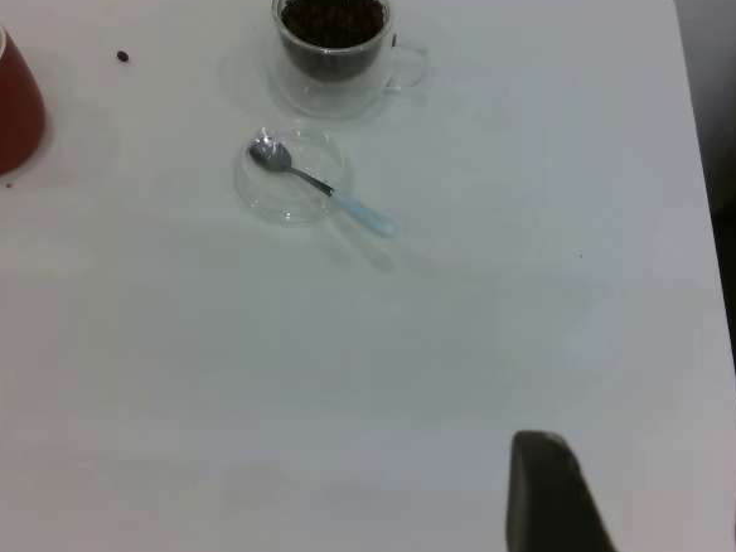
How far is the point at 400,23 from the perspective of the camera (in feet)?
2.17

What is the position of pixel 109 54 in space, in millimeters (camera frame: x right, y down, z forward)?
(-206, -176, 610)

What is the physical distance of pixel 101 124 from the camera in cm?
57.6

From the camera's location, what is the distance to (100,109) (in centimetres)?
58.3

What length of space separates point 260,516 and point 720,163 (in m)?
0.86

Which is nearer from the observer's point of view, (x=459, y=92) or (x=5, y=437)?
(x=5, y=437)

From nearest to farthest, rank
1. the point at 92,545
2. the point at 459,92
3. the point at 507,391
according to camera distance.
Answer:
the point at 92,545 < the point at 507,391 < the point at 459,92

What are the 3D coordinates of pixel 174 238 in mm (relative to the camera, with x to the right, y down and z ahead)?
(-135, -26, 534)

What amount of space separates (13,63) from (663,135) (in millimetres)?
486

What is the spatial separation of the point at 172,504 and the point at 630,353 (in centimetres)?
31.3

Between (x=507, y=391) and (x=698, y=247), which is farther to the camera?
(x=698, y=247)

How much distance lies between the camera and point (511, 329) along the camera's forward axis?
0.53m

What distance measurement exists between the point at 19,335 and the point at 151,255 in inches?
3.85

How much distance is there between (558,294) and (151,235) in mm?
288

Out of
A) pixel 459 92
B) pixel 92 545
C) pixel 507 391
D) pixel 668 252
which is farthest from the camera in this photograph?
pixel 459 92

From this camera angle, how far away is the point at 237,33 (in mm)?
636

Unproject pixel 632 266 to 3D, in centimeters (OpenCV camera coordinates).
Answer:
(19.0, -0.7, 56.1)

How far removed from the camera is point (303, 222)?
55.2 centimetres

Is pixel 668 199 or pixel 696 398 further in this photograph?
pixel 668 199

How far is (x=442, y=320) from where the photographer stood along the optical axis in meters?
0.52

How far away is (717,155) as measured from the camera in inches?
40.77

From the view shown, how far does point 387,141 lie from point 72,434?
309 millimetres

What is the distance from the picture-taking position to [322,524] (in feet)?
1.48
